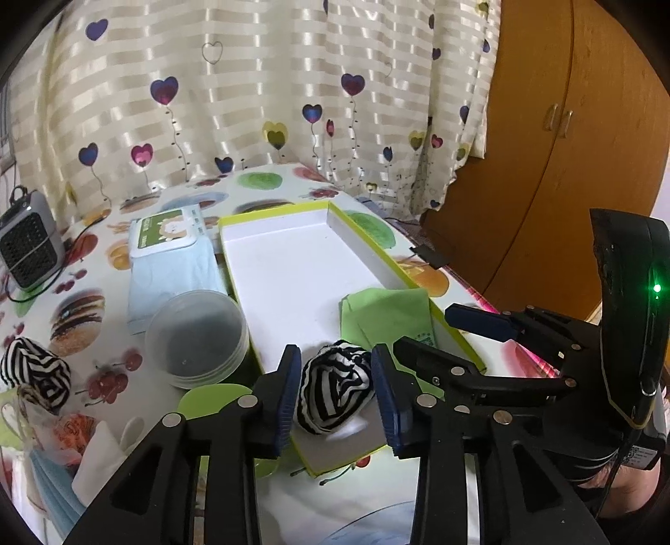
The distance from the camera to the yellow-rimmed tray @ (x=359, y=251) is 30.3 centimetres.
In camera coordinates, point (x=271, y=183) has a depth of 44.9 centimetres.
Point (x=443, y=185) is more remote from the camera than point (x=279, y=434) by 73.5 centimetres.
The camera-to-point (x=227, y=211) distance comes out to 36.5 centimetres.
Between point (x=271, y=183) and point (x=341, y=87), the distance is 35.2 centimetres.
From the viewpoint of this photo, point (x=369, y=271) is 29.0 centimetres away.
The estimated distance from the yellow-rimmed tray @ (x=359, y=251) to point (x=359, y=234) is 1.9 centimetres.
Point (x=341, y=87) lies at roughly 52.2 centimetres from the camera.
